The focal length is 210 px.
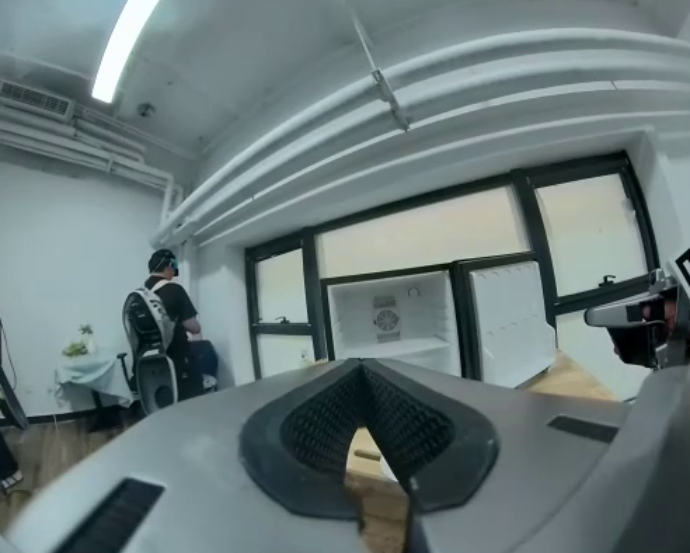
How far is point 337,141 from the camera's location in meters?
1.022

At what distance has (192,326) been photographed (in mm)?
1362

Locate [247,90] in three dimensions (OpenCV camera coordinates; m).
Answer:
(-0.995, -1.804, 1.546)

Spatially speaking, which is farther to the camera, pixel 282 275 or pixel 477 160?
pixel 282 275

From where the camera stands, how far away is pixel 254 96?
1634 mm

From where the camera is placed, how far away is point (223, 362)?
1.981 meters

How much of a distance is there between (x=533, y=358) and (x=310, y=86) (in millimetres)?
2324

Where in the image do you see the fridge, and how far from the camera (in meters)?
(386, 316), 0.816 meters

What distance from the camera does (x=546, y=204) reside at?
0.963 meters

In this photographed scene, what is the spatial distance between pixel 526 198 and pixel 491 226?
11.38 inches

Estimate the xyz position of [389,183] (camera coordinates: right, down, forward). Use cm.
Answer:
(26.8, -57.0, 120.1)

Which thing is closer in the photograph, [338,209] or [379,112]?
[379,112]

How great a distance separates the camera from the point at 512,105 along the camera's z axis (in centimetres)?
71.8

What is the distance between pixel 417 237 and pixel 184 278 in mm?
2545

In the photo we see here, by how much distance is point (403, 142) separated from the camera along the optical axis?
1.093 meters

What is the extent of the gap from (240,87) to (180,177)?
4.503 feet

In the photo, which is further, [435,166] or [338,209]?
[338,209]

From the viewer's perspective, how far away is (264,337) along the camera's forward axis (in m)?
2.136
